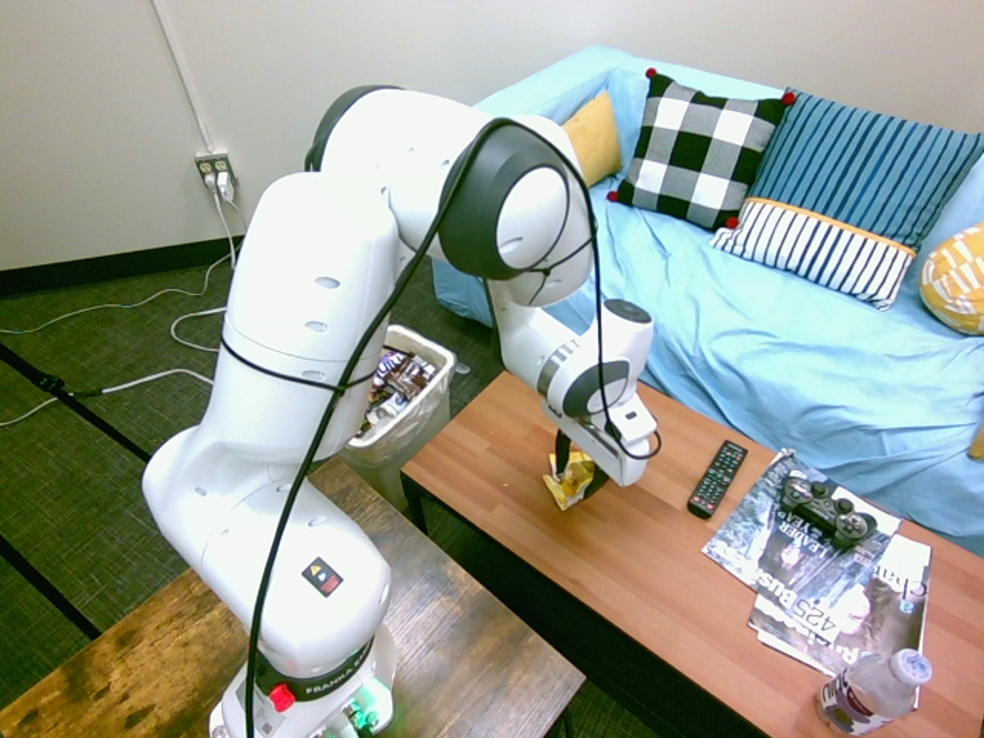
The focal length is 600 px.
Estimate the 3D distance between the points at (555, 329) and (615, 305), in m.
0.084
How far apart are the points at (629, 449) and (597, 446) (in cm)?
7.0
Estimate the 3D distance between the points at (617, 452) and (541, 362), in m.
0.204
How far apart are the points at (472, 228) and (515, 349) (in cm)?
41.4
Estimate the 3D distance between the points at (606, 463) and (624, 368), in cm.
18.9
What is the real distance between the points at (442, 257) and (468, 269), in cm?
2.7
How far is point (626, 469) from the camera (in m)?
0.852
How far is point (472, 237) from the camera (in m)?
0.382
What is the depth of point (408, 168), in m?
0.402
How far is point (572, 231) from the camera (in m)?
0.523
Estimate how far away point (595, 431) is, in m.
0.897
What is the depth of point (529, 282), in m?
0.567
